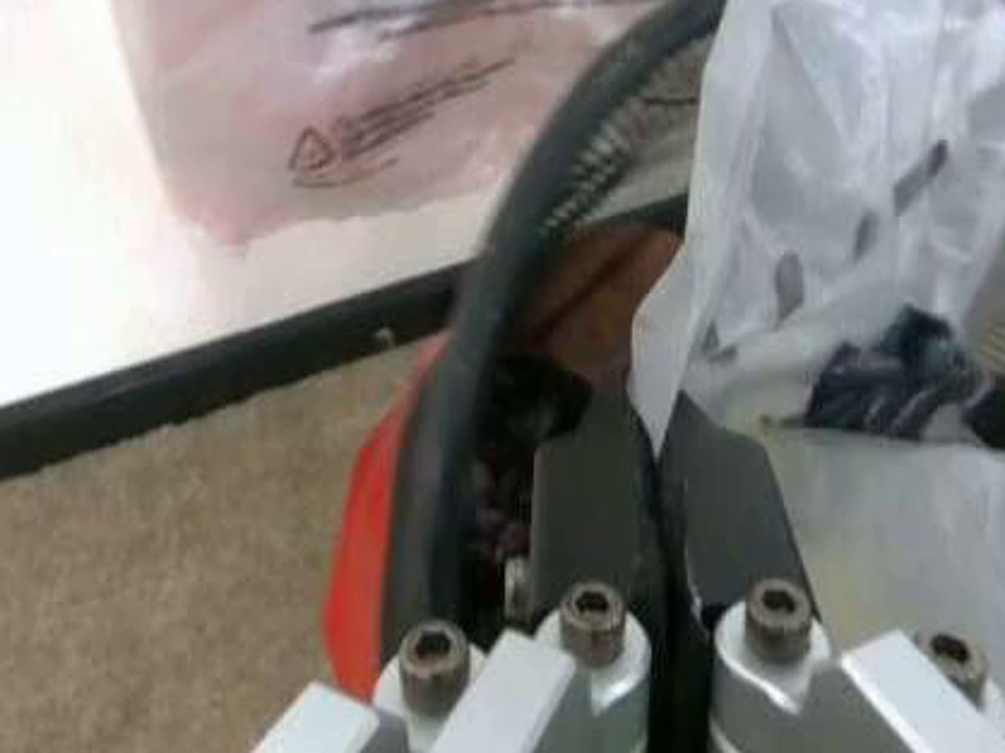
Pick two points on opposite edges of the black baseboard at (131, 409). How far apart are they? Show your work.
Real size ≈ 4.0 cm
Endpoints: (119, 372), (139, 434)
Size in pixels = √((139 - 119)² + (434 - 372)²) = 65 px
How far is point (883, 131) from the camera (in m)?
0.162
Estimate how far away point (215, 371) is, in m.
0.497
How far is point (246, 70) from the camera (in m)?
0.291
